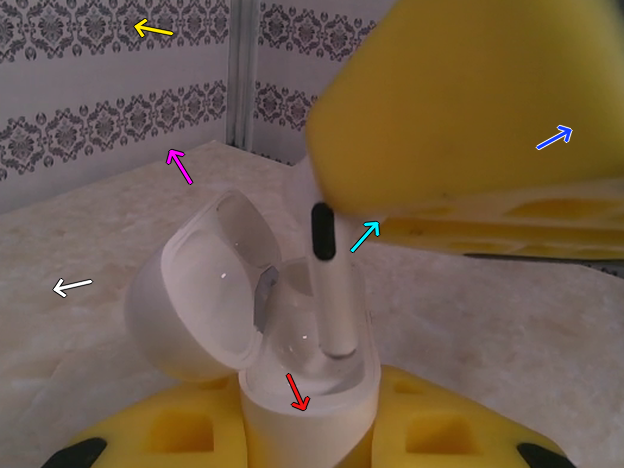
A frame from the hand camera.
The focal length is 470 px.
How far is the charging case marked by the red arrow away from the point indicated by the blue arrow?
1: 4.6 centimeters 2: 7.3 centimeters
1: 4.6 centimeters
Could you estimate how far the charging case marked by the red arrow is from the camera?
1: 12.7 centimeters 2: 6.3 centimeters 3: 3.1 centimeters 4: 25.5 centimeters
2: 6.3 centimeters
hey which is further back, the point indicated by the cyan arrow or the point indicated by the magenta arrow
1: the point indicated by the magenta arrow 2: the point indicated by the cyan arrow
1: the point indicated by the magenta arrow
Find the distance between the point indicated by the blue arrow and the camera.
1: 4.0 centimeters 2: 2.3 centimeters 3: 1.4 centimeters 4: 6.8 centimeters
1: 4.0 centimeters
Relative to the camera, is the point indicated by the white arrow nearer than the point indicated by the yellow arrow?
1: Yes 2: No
1: Yes
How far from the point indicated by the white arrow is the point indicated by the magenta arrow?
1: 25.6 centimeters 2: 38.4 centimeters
2: 38.4 centimeters
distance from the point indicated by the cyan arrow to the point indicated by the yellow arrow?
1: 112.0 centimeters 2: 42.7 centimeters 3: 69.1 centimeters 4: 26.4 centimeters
3: 69.1 centimeters
